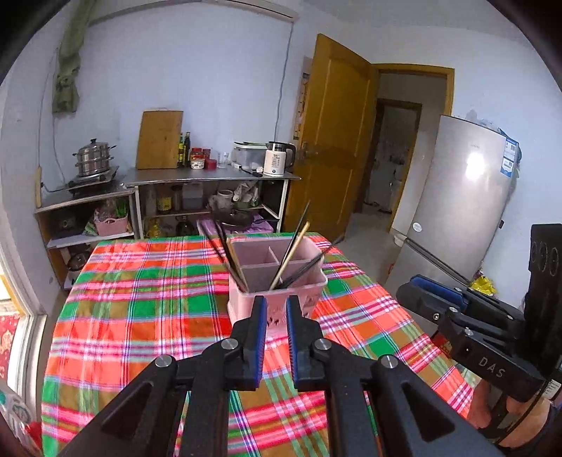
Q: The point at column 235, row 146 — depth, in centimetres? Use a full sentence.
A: The estimated depth of the point at column 235, row 146 from the camera is 146 cm.
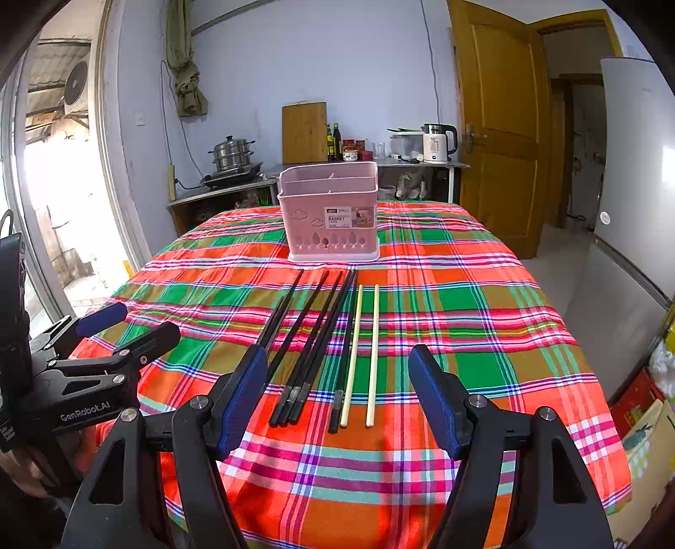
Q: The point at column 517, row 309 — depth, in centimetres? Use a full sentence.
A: The estimated depth of the point at column 517, row 309 from the camera is 26 cm.
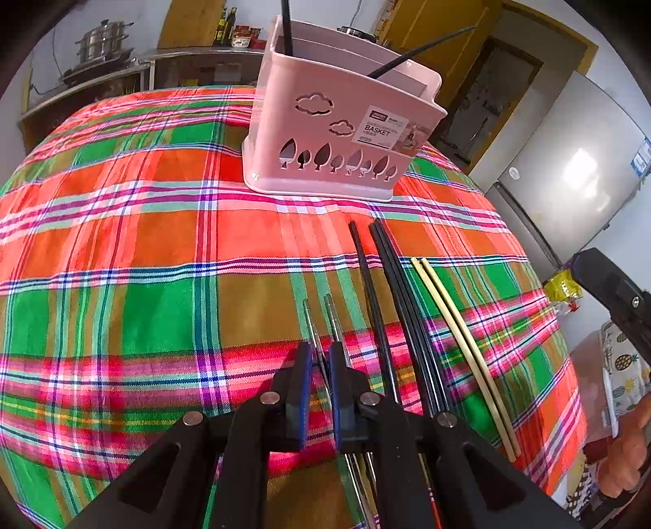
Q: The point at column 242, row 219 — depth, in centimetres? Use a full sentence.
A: The estimated depth of the point at column 242, row 219 from the camera is 16 cm.
